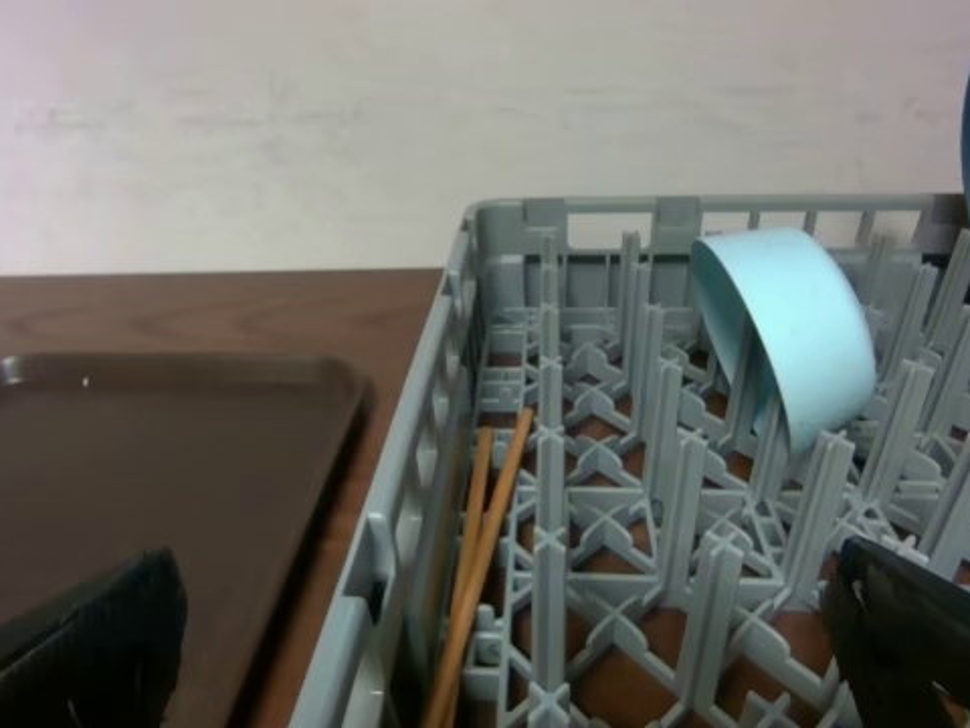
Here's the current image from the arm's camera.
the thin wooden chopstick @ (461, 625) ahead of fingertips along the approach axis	11.9 centimetres
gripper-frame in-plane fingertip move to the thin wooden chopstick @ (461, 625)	left: 1.3 centimetres / down: 13.1 centimetres
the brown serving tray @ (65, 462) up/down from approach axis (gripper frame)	down: 14.4 centimetres
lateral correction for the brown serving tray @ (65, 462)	left
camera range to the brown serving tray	38.7 centimetres
